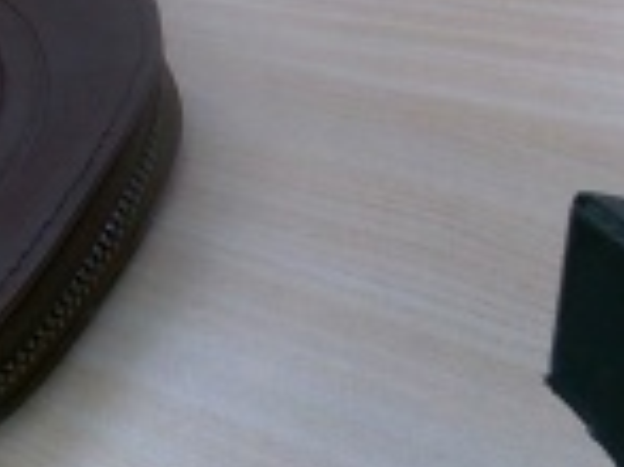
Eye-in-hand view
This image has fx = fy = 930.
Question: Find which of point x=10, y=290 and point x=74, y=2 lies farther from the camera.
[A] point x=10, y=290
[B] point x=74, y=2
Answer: [B] point x=74, y=2

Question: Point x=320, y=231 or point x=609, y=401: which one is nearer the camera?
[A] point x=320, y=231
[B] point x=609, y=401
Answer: [B] point x=609, y=401

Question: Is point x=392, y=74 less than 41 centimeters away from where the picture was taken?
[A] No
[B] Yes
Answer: [B] Yes

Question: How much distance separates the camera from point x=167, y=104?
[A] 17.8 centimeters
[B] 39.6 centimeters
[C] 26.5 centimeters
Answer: [A] 17.8 centimeters

